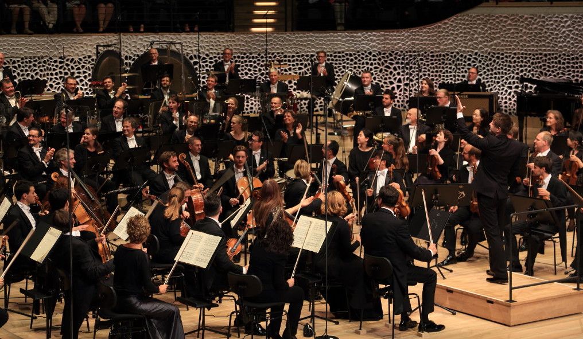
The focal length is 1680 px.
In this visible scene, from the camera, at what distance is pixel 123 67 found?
33.7 meters

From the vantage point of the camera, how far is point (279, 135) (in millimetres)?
22781

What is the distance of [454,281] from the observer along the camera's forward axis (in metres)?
16.5

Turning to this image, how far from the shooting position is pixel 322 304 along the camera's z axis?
16.6 meters

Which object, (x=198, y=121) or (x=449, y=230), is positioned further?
(x=198, y=121)

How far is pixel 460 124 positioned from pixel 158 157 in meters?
6.43

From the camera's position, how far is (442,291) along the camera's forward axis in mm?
16109

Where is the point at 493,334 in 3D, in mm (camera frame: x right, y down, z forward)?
(1760, 1433, 14609)

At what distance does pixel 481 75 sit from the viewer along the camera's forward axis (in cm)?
3684

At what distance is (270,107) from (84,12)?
759 centimetres

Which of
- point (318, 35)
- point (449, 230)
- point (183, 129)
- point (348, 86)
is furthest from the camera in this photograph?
point (318, 35)

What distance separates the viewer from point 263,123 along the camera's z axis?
75.2 feet

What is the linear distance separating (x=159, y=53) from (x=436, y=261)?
55.5 feet

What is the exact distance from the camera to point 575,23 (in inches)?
1405

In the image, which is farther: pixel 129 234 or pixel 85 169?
pixel 85 169

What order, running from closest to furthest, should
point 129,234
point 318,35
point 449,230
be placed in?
1. point 129,234
2. point 449,230
3. point 318,35

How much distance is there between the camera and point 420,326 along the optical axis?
14672 millimetres

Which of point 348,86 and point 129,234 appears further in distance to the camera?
point 348,86

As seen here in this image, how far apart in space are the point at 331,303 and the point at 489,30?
847 inches

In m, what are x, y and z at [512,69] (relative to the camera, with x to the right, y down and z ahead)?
(4.82, -2.20, 36.72)

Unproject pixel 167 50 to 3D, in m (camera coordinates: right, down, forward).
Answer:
(-2.40, -2.32, 32.59)

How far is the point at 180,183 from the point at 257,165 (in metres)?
4.57

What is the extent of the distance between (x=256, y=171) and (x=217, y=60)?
14.9 meters
